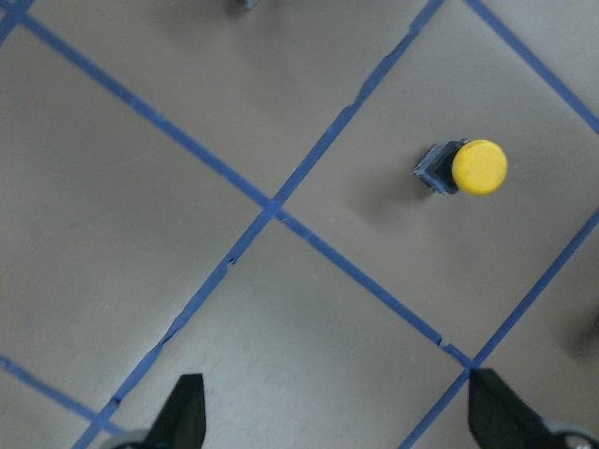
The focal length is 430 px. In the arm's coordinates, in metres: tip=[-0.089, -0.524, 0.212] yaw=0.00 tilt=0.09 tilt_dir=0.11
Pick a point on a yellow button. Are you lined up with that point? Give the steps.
Yellow button: pixel (479, 167)
Going straight down, the gripper lands at: (294, 272)
Offset right in the picture: about 0.123 m
Offset up in the picture: about 0.084 m
Picture right, in the arm's axes = (cos(yaw), sin(yaw)) = (cos(0.00), sin(0.00)) = (1.000, 0.000)
Picture up, in the arm's axes = (-sin(yaw), cos(yaw)) = (0.000, 1.000)
Move = offset right * picture right + offset up * picture up = 0.123 * (1.000, 0.000) + 0.084 * (0.000, 1.000) = (0.123, 0.084) m
Target = tip + move = (-0.089, -0.524) + (0.123, 0.084) = (0.034, -0.440) m
Length of the move = sqrt(0.123^2 + 0.084^2) = 0.149 m
Lined up (within 0.02 m)? 0.149 >= 0.02, so no
